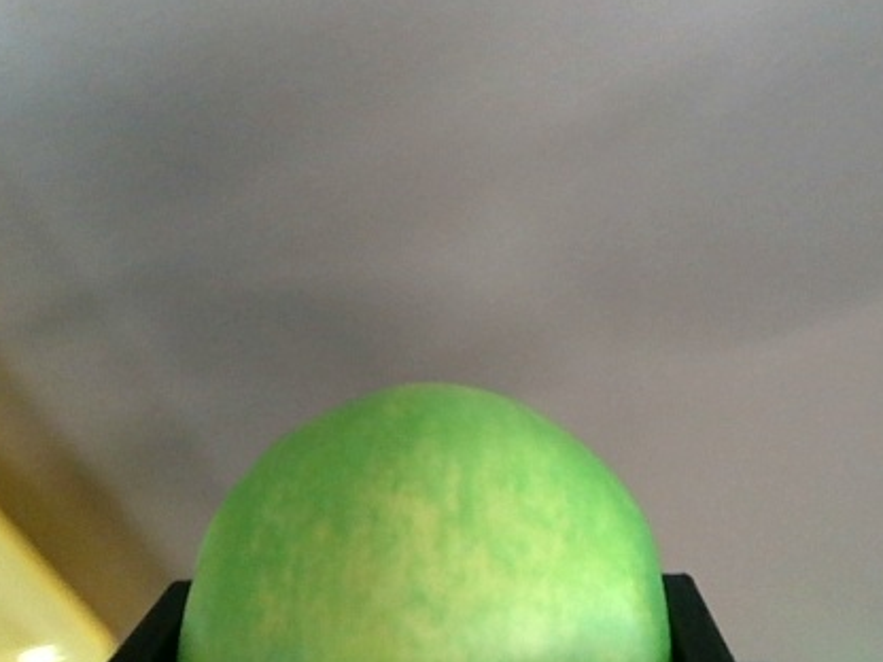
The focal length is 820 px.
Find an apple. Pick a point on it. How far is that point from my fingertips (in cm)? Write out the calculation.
Where the fingertips would meet: at (432, 599), depth ≈ 16.4 cm
Apple: at (427, 605), depth ≈ 10.6 cm
Ahead = object depth − fingertip depth = 10.6 − 16.4 = -5.8 cm
Right of the fingertips ≈ 0.3 cm
Down from the fingertips ≈ -2.0 cm
Total distance = √(ahead² + right² + down²) = √((-5.8)² + 0.3² + (-2.0)²) = 6.1 cm
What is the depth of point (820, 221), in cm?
25.0
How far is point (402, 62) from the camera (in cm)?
22.0
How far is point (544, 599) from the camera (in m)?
0.11
